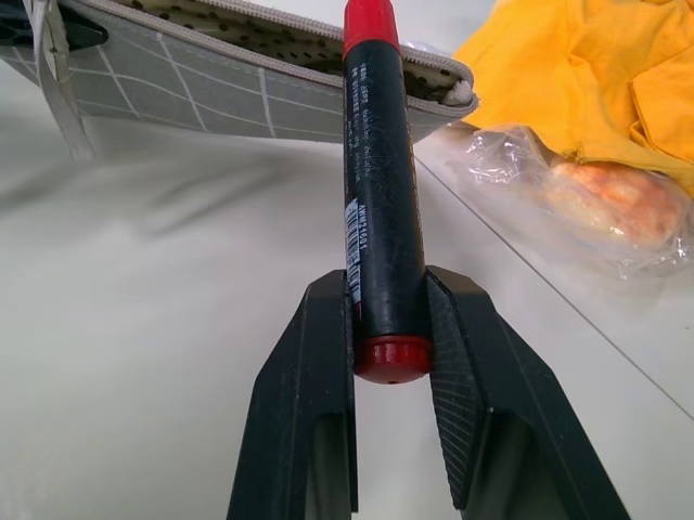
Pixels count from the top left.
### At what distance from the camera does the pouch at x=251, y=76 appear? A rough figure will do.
16 centimeters

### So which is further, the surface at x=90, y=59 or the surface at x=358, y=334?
The surface at x=90, y=59

